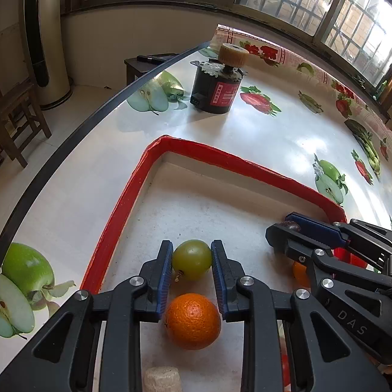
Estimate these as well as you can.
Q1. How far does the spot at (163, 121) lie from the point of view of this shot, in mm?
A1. Looks like 196mm.

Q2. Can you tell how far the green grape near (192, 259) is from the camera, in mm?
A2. About 107mm from the camera.

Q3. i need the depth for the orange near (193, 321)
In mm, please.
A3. The camera is 81mm from the orange near (193, 321).

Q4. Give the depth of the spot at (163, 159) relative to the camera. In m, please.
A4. Roughly 0.159m.

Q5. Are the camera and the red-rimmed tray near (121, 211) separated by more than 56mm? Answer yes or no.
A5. yes

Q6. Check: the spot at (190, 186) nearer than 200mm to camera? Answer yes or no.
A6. yes

